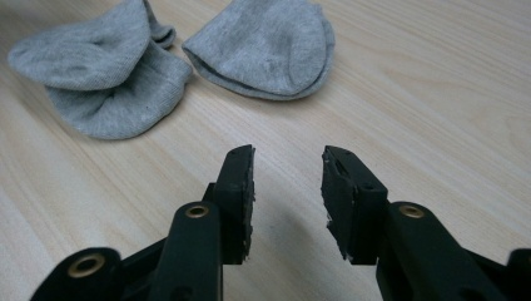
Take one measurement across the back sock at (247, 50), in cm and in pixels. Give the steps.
Real size ≈ 8.6 cm
Endpoints: (184, 50), (333, 50)
Apparent size = 333 - 184 = 149 px
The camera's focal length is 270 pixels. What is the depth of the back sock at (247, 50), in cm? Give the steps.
Depth = focal length * real size / apparent size = 270 * 8.6 / 149 = 15.6 cm
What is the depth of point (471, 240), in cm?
12.4
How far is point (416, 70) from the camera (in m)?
0.181
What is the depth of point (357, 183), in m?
0.071
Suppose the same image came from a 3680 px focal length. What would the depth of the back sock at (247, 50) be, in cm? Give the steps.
Depth = focal length * real size / apparent size = 3680 * 8.6 / 149 = 212.4 cm
